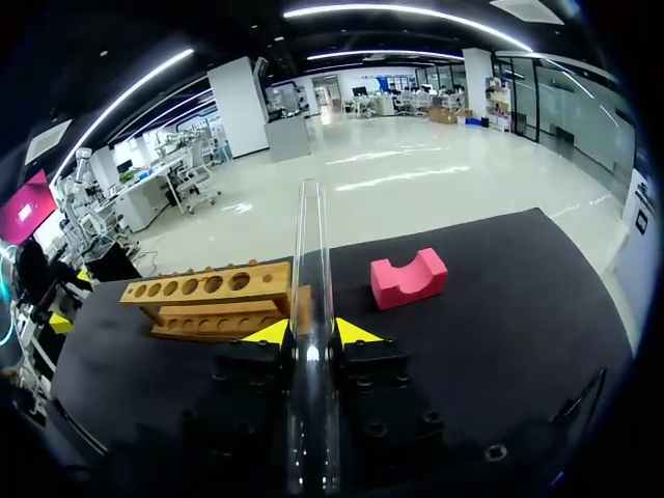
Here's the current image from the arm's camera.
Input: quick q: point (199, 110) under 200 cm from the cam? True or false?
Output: false
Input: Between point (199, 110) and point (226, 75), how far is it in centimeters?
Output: 176 cm
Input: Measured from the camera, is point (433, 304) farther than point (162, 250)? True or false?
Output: false
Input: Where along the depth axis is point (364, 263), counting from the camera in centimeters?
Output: 29 cm
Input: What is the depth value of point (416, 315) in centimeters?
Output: 21 cm
